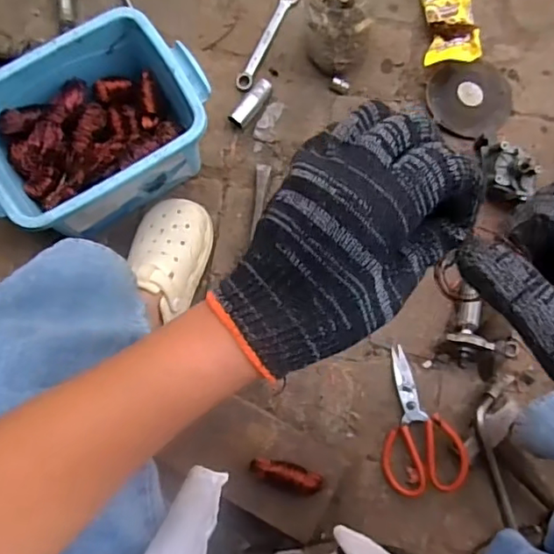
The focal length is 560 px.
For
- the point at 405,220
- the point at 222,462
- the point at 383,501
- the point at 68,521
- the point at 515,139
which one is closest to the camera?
the point at 405,220

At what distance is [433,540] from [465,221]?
62.8cm

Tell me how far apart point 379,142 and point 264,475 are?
0.538 meters

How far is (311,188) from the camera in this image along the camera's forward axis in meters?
0.247

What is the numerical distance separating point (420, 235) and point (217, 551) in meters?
0.630

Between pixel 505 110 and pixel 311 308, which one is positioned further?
pixel 505 110

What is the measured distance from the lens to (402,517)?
74.9 cm

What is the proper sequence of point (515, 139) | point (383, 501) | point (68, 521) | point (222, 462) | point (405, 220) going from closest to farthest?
1. point (405, 220)
2. point (68, 521)
3. point (222, 462)
4. point (383, 501)
5. point (515, 139)

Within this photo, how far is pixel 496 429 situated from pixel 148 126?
0.614 metres

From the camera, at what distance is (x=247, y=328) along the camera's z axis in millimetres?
253

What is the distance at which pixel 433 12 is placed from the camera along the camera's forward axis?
2.764 ft

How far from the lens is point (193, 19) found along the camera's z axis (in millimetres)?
877

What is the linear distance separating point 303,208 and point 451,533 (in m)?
0.662

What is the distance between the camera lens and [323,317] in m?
0.247

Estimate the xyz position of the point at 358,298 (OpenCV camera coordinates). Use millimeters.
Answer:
(36, 10, 245)

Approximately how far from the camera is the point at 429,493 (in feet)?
2.480

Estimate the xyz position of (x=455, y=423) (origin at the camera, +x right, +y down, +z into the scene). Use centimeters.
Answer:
(24.8, 20.5, 76.2)

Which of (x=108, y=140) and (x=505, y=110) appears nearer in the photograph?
(x=108, y=140)

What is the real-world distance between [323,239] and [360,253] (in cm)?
1.7

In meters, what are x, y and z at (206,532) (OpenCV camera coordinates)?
(-0.056, 0.202, 0.428)

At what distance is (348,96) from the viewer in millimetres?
840

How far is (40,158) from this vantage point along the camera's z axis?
2.325 ft

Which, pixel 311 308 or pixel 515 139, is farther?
pixel 515 139
